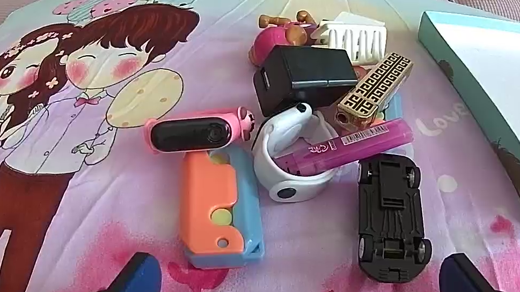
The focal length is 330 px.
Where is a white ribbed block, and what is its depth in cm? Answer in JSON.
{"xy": [353, 37], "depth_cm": 22.3}
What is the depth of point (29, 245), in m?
0.147
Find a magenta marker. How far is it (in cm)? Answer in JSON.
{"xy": [343, 150], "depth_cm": 17.4}
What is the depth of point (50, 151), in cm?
19.3
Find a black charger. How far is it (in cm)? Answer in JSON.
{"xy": [305, 75], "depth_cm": 17.6}
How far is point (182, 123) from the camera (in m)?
0.167
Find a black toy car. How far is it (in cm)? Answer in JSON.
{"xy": [389, 217], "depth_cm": 15.8}
